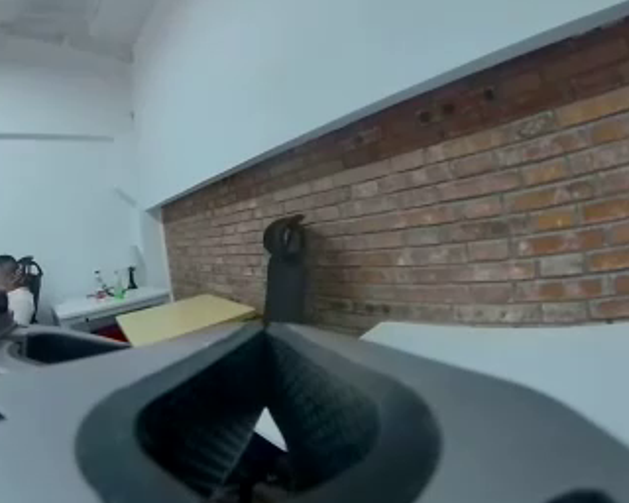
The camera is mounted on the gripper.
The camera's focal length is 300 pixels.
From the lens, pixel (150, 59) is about 1735 mm away.
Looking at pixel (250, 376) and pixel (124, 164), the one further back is pixel (124, 164).
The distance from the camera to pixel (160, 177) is 1806 mm.
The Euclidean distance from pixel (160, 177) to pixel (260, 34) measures 1259 mm.
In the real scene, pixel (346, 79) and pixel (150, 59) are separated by 1905 mm, point to point.
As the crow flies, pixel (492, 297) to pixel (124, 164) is 2521 mm.
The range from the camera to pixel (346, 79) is 767 mm.
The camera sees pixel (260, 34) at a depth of 952 mm.
